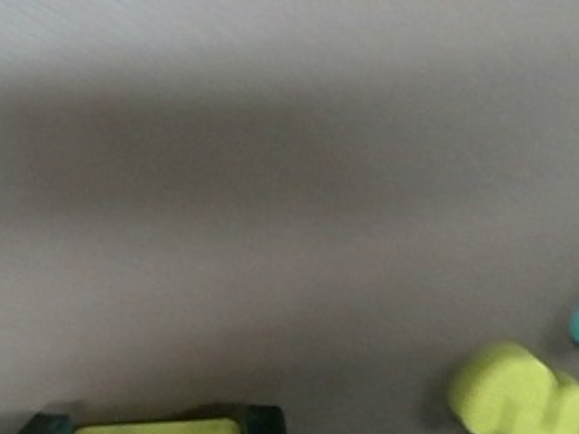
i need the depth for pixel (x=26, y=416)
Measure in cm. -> About 15.4 centimetres
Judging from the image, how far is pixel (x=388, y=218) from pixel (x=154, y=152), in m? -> About 0.046 metres
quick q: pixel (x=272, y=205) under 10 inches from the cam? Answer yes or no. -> Yes
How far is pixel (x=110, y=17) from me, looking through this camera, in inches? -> About 5.5 inches
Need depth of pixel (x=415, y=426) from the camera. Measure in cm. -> About 17.0 centimetres
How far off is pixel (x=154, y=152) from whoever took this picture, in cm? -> About 14.8 centimetres
